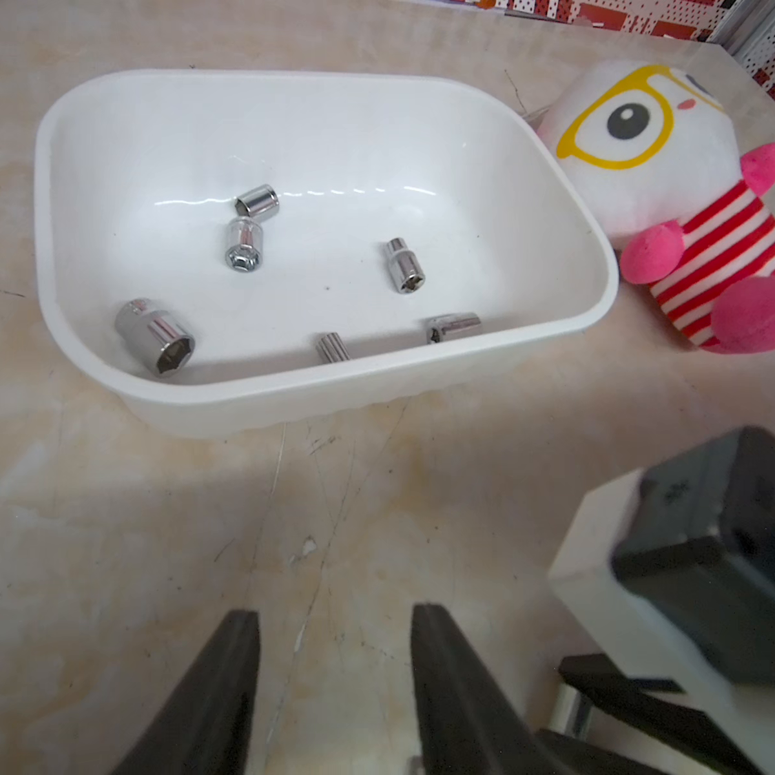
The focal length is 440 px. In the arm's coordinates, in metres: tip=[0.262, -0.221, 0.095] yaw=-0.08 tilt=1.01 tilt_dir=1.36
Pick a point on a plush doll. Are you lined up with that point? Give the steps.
Plush doll: at (639, 135)
Going straight down, the gripper lands at: (287, 639)
Error right in the image ≈ 0.184 m
Error up in the image ≈ 0.236 m
Image right, in the arm's axes = (cos(yaw), sin(yaw)) = (cos(-0.08), sin(-0.08)) = (0.997, -0.080)
Image up, in the arm's axes = (-sin(yaw), cos(yaw)) = (0.080, 0.997)
Move = error right · image right + error up · image up = 0.184 · (0.997, -0.080) + 0.236 · (0.080, 0.997) = (0.202, 0.221) m
New position = tip + move = (0.262, -0.221) + (0.202, 0.221) = (0.464, 0.000) m
Distance to move = √(0.202² + 0.221²) = 0.299 m
Lined up (within 0.02 m)? 0.299 ≥ 0.02, so no
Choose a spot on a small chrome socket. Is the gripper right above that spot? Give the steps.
Small chrome socket: at (152, 332)
Going straight down, the gripper lands at: (287, 639)
Error right in the image ≈ -0.067 m
Error up in the image ≈ 0.111 m
Image right, in the arm's axes = (cos(yaw), sin(yaw)) = (cos(-0.08), sin(-0.08)) = (0.997, -0.080)
Image up, in the arm's axes = (-sin(yaw), cos(yaw)) = (0.080, 0.997)
Move = error right · image right + error up · image up = -0.067 · (0.997, -0.080) + 0.111 · (0.080, 0.997) = (-0.058, 0.116) m
New position = tip + move = (0.262, -0.221) + (-0.058, 0.116) = (0.204, -0.105) m
Distance to move = √((-0.058)² + 0.116²) = 0.130 m
Lined up (within 0.02 m)? 0.130 ≥ 0.02, so no
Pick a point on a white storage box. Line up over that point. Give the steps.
White storage box: at (385, 157)
Going straight down, the gripper lands at: (287, 639)
Error right in the image ≈ 0.046 m
Error up in the image ≈ 0.247 m
Image right, in the arm's axes = (cos(yaw), sin(yaw)) = (cos(-0.08), sin(-0.08)) = (0.997, -0.080)
Image up, in the arm's axes = (-sin(yaw), cos(yaw)) = (0.080, 0.997)
Move = error right · image right + error up · image up = 0.046 · (0.997, -0.080) + 0.247 · (0.080, 0.997) = (0.066, 0.243) m
New position = tip + move = (0.262, -0.221) + (0.066, 0.243) = (0.328, 0.022) m
Distance to move = √(0.066² + 0.243²) = 0.252 m
Already lined up (within 0.02 m)? 0.252 ≥ 0.02, so no
